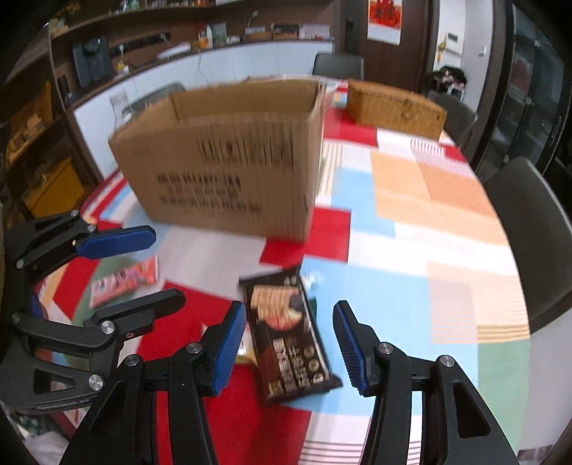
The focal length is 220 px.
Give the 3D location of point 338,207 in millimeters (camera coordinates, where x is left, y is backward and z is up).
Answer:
(-66, -288, 52)

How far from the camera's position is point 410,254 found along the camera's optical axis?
24.1cm

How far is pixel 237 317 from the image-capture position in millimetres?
104

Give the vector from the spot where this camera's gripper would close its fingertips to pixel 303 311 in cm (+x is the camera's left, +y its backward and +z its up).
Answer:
(-1.1, -4.9, -1.7)

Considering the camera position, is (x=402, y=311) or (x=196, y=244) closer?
(x=402, y=311)

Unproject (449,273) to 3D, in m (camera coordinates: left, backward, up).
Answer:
(-0.200, -0.221, -0.033)

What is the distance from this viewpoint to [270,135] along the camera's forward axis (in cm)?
14.4

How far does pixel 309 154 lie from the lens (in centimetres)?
15.6

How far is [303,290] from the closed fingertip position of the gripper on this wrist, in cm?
6.3

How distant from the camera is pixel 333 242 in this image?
25.4cm

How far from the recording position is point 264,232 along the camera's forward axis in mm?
248

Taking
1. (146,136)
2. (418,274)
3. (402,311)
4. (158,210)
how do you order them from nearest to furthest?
1. (146,136)
2. (402,311)
3. (418,274)
4. (158,210)

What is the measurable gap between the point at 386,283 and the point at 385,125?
1.395ft

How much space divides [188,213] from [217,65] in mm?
1790

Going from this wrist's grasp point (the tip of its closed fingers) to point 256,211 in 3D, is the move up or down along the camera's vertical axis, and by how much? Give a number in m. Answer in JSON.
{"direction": "up", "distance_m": 0.071}

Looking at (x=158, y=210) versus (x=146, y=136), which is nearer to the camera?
(x=146, y=136)

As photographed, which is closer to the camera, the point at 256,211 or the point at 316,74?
the point at 256,211

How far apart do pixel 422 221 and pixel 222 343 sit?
0.30 metres

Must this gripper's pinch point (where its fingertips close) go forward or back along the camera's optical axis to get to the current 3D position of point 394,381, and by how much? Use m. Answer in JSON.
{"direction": "back", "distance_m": 0.071}

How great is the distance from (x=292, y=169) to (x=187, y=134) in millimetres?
93

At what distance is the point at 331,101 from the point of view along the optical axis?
52.1 cm

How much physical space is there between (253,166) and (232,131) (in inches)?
1.37

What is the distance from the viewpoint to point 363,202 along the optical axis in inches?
11.58

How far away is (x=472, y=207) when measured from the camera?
29.0cm

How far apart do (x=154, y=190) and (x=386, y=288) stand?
0.29 metres

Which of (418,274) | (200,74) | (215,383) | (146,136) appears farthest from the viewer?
(200,74)

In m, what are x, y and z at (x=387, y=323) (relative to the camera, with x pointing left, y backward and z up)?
(-0.097, -0.194, -0.076)
